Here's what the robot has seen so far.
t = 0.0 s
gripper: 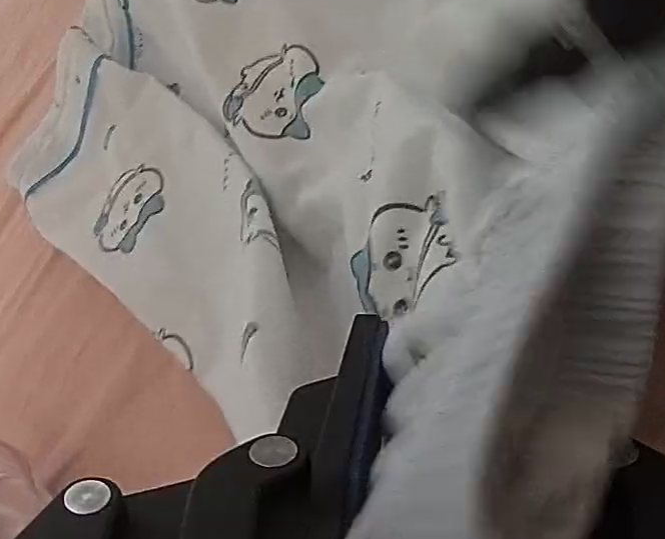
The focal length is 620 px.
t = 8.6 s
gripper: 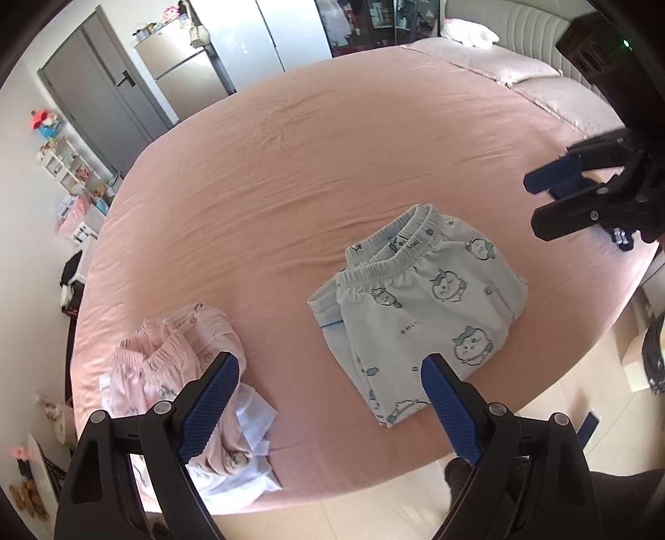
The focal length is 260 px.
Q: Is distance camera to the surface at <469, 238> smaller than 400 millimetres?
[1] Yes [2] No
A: 1
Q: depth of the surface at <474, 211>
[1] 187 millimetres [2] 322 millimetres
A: 2
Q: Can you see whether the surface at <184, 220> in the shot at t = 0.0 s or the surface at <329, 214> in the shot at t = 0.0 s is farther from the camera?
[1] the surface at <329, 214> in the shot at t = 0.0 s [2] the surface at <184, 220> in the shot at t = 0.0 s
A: 2
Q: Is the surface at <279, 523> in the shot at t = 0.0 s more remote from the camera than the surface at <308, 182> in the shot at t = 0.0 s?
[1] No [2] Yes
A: 1
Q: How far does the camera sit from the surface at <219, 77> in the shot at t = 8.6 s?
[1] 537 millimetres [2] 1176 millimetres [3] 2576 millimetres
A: 2
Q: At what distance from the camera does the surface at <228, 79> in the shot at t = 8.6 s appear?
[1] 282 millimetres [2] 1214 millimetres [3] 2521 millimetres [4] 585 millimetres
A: 2
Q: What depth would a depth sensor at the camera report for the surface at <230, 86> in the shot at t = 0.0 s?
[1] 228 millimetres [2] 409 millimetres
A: 1
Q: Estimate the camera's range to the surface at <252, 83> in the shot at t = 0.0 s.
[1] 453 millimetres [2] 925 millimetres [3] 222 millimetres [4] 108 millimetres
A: 3
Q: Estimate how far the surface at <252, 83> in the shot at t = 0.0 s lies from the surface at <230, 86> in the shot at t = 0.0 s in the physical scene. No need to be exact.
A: 12 millimetres.
